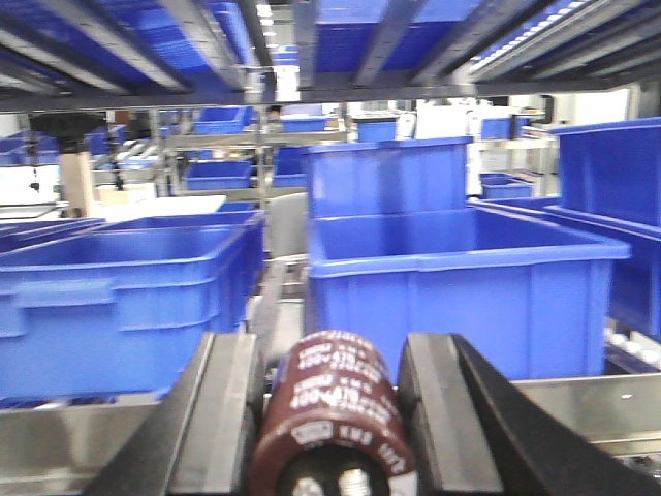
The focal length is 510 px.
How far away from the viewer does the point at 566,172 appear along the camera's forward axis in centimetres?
90.6

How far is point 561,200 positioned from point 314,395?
920 mm

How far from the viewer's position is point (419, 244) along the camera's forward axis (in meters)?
0.945

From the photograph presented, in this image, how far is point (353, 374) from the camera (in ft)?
0.352

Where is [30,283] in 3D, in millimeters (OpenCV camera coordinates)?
(-327, 57, 563)

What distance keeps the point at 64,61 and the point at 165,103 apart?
37.1 centimetres

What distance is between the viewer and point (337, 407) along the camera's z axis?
9.6 centimetres

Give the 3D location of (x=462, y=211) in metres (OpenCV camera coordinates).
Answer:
(0.250, -0.038, 0.957)

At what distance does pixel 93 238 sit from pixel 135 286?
0.419 metres

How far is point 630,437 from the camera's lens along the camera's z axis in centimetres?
61.2

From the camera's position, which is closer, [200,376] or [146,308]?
[200,376]

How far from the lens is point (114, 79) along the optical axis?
43.18 inches

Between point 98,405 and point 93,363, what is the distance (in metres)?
0.057

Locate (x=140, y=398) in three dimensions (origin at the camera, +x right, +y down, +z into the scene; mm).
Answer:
(-225, 200, 614)

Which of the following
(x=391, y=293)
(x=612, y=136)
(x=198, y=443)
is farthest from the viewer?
(x=612, y=136)

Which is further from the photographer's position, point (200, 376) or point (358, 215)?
point (358, 215)

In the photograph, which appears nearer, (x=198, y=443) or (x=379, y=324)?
(x=198, y=443)

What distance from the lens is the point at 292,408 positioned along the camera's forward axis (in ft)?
0.320

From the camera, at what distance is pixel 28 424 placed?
57.9 centimetres

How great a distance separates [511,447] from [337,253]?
2.845 ft

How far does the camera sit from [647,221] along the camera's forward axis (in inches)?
28.50

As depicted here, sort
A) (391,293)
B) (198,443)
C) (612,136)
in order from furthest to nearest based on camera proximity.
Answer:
1. (612,136)
2. (391,293)
3. (198,443)

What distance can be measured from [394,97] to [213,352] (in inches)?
44.53
